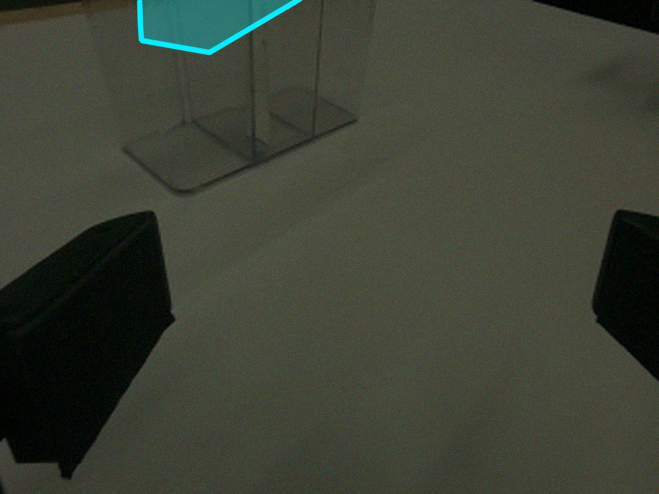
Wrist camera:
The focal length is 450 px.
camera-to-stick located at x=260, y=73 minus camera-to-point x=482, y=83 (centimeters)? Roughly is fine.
-14cm
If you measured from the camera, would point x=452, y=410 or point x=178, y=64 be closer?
point x=452, y=410
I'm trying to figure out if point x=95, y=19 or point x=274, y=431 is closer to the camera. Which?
point x=274, y=431
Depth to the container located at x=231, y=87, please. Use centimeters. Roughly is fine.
20cm
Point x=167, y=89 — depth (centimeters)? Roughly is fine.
18cm
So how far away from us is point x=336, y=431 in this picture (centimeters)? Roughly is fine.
13cm
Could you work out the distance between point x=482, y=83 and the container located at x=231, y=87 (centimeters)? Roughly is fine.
23cm
